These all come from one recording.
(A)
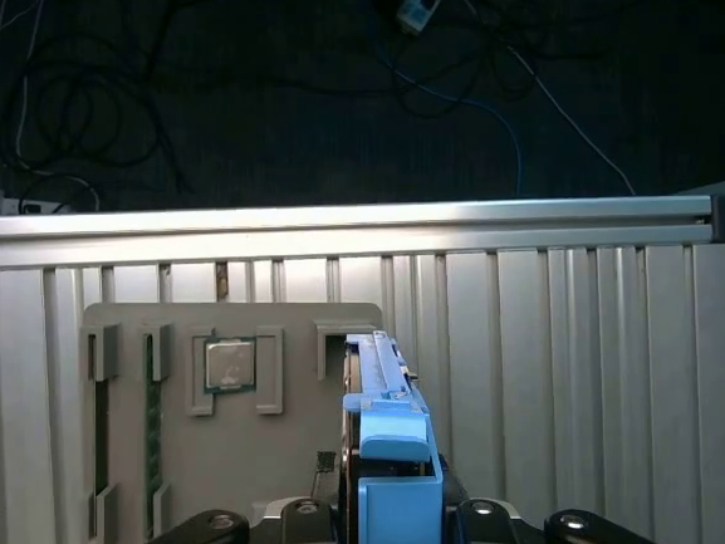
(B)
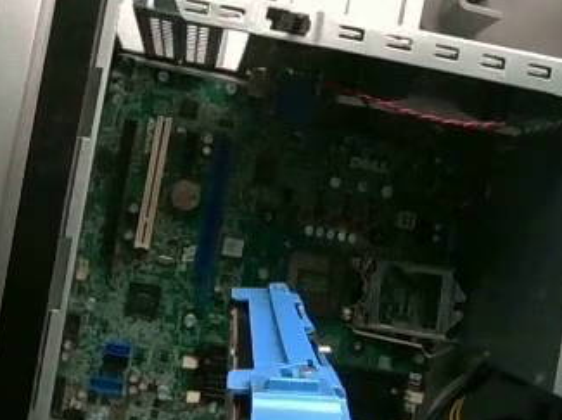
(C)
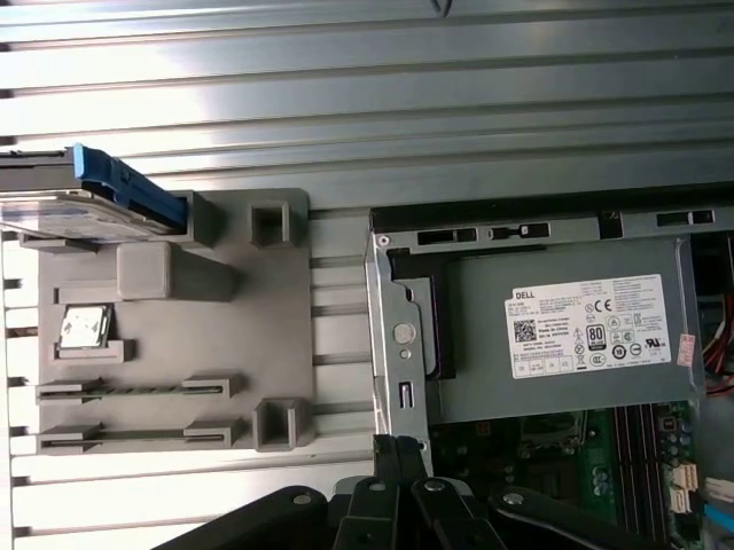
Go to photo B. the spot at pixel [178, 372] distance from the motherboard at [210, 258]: 78 millimeters.
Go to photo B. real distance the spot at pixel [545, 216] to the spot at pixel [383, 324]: 135 millimeters.
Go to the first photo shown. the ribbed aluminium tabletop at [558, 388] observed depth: 377 millimeters.
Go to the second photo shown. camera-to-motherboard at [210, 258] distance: 447 millimeters.
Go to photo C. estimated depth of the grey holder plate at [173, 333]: 361 millimeters.
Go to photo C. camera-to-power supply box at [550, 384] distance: 214 millimeters.
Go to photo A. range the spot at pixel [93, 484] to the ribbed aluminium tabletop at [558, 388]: 338 millimeters.
